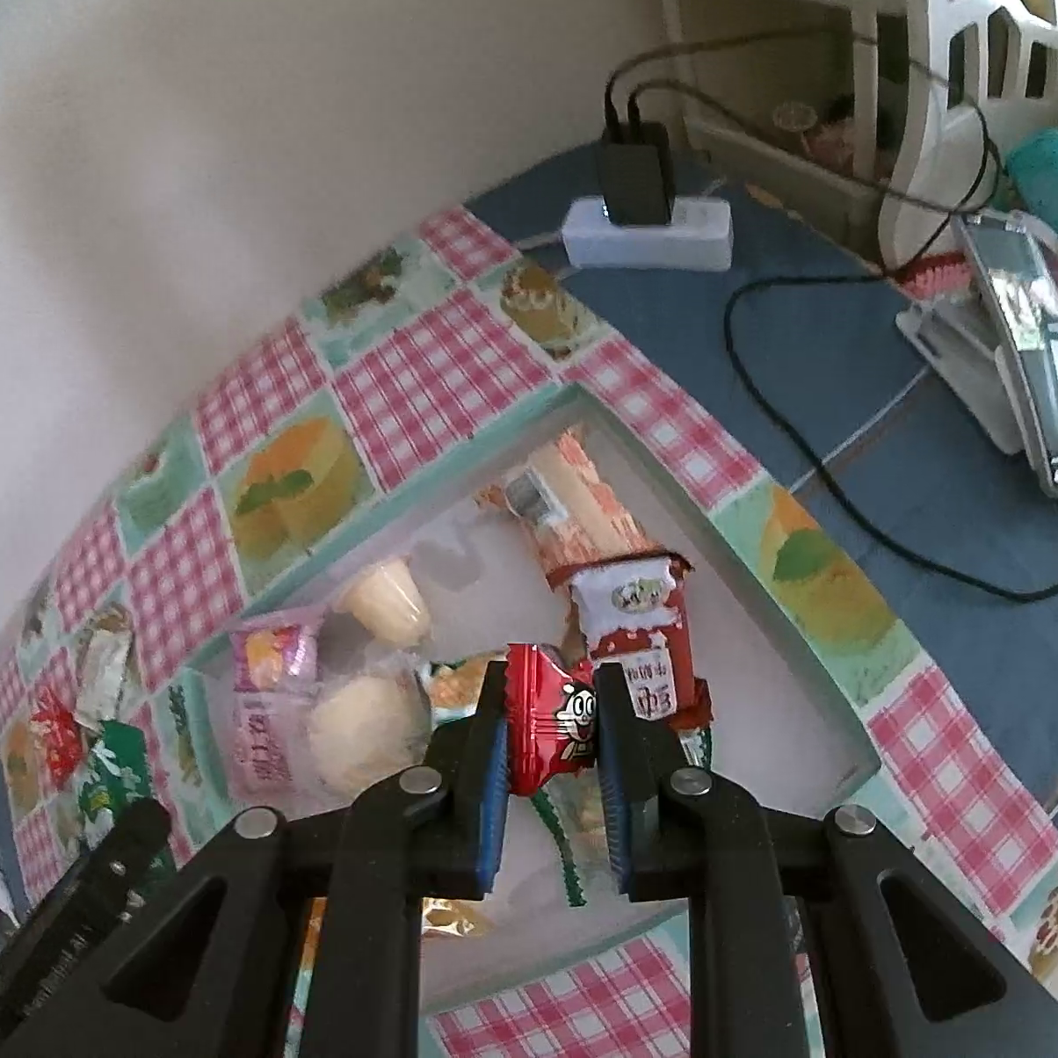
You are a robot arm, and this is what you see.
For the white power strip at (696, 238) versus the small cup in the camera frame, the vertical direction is up.
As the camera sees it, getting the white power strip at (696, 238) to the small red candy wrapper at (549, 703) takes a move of 94 mm left, 220 mm down and 199 mm back.
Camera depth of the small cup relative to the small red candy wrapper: farther.
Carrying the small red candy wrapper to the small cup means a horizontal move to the left in the frame.
